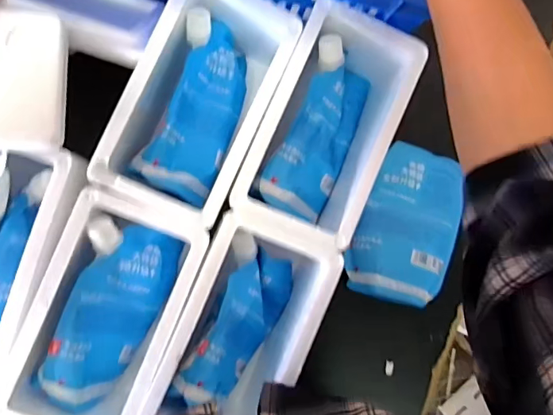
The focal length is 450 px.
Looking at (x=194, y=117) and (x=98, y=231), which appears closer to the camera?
(x=98, y=231)

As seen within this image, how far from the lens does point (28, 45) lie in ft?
1.293

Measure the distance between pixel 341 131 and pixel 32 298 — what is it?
0.358 metres

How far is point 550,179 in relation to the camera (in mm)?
278

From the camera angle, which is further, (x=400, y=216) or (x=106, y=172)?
(x=400, y=216)

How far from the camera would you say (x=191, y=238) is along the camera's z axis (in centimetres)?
42.6

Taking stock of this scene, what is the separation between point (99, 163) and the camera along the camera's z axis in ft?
1.368

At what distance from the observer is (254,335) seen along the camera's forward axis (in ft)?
1.702

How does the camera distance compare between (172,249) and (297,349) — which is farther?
(172,249)

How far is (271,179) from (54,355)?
26.5cm

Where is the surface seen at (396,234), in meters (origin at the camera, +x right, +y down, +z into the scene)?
(0.145, 0.033, 0.550)

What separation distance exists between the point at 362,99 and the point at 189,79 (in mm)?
214

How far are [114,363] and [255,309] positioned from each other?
0.156 metres

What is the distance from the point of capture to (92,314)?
1.438 ft

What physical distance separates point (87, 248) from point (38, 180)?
0.086 m

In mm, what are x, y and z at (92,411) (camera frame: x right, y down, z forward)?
(-181, 200, 445)

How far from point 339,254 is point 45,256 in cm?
27.4

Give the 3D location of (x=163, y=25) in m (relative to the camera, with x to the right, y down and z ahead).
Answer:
(-0.105, -0.169, 0.420)

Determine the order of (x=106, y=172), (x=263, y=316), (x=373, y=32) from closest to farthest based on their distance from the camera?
1. (x=106, y=172)
2. (x=373, y=32)
3. (x=263, y=316)

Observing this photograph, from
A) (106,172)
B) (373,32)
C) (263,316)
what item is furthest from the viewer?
(263,316)

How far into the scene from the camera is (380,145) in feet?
1.470

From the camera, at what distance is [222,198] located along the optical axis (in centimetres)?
43.3

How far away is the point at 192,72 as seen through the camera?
46.7 cm
